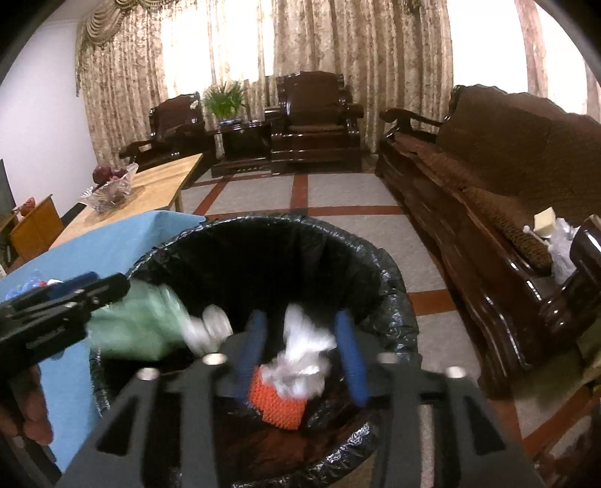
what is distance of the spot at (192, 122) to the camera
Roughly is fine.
about 210 centimetres

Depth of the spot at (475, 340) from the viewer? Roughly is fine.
about 62 centimetres

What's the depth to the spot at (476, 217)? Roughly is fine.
about 63 centimetres

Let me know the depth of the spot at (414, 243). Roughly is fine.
about 109 centimetres

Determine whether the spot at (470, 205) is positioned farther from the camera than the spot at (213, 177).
no

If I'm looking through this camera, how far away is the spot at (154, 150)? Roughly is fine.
about 207 centimetres

